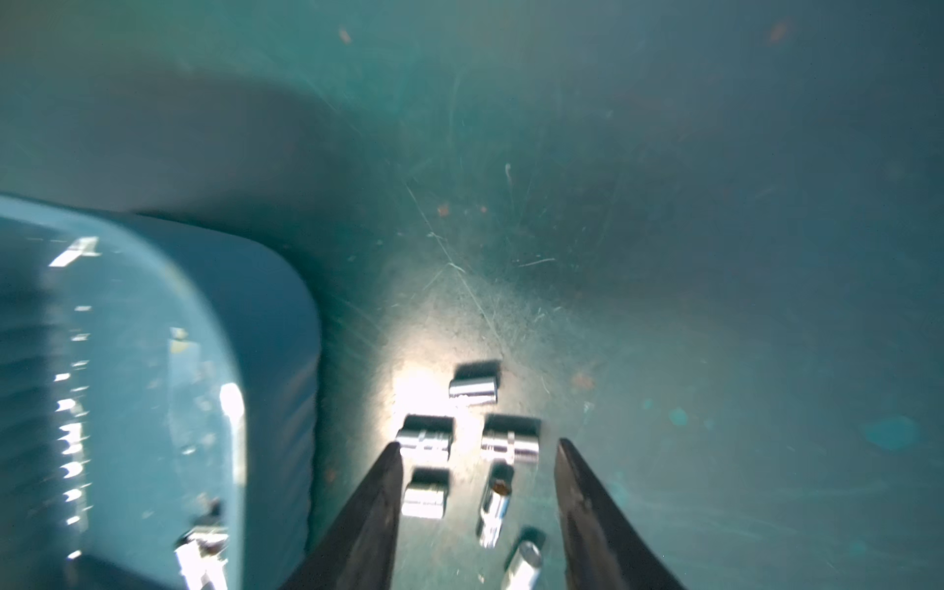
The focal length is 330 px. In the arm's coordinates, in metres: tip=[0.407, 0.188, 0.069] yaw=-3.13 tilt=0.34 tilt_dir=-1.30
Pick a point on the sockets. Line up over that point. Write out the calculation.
Sockets: pixel (472, 388)
Where the gripper would land: (482, 390)
Error right in the picture ≈ -0.004 m
Error up in the picture ≈ 0.000 m
Picture right, in the arm's axes = (cos(yaw), sin(yaw)) = (cos(-3.13), sin(-3.13)) = (-1.000, -0.012)
Picture up, in the arm's axes = (-sin(yaw), cos(yaw)) = (0.012, -1.000)
Move = error right * picture right + error up * picture up = -0.004 * (-1.000, -0.012) + 0.000 * (0.012, -1.000) = (0.004, 0.000) m
New position = tip + move = (0.407, 0.188) + (0.004, 0.000) = (0.411, 0.188) m
Length of the move = sqrt(0.004^2 + 0.000^2) = 0.004 m
Already lined up (within 0.02 m)? 0.004 < 0.02, so yes
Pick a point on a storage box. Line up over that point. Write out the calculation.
Storage box: pixel (275, 326)
Where the gripper would land: (482, 390)
Error right in the picture ≈ -0.071 m
Error up in the picture ≈ 0.033 m
Picture right, in the arm's axes = (cos(yaw), sin(yaw)) = (cos(-3.13), sin(-3.13)) = (-1.000, -0.012)
Picture up, in the arm's axes = (-sin(yaw), cos(yaw)) = (0.012, -1.000)
Move = error right * picture right + error up * picture up = -0.071 * (-1.000, -0.012) + 0.033 * (0.012, -1.000) = (0.071, -0.032) m
New position = tip + move = (0.407, 0.188) + (0.071, -0.032) = (0.478, 0.156) m
Length of the move = sqrt(0.071^2 + (-0.032)^2) = 0.078 m
Already lined up (within 0.02 m)? 0.078 >= 0.02, so no
